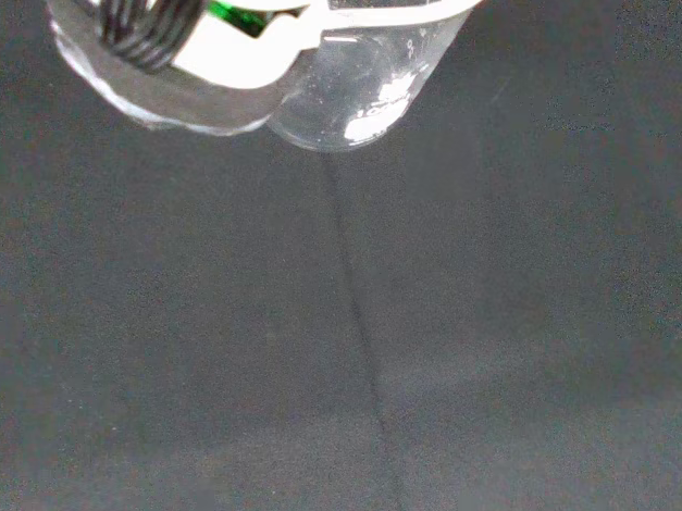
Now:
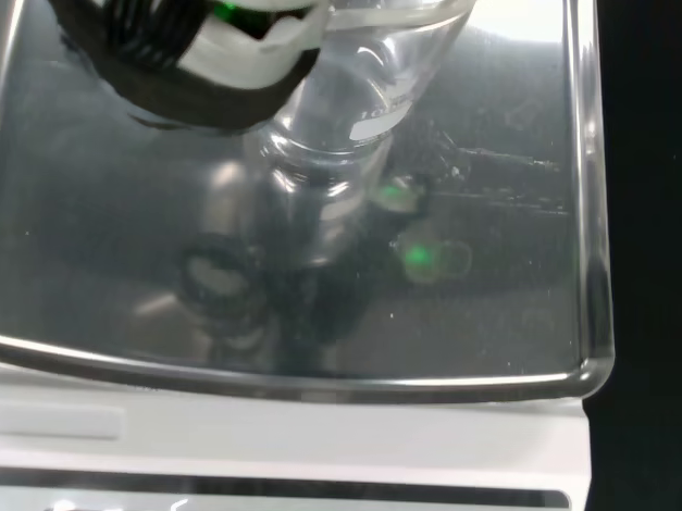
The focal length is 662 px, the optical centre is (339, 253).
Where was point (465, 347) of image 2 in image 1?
out of view
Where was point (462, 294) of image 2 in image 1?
out of view
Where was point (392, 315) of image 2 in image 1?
out of view
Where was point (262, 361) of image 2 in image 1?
out of view
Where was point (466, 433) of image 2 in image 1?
out of view
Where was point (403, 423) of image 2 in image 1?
out of view
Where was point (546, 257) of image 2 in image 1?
out of view
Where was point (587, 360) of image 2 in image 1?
out of view
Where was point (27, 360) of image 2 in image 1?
out of view
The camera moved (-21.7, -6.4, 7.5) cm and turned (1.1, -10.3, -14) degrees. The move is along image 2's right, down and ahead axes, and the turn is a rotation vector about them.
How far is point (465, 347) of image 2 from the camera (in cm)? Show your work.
In image 1: out of view, so can't triangulate
Depth by eye ≈ 19.1 cm
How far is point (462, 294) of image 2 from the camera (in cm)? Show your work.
In image 1: out of view, so can't triangulate
Depth by eye ≈ 19.5 cm
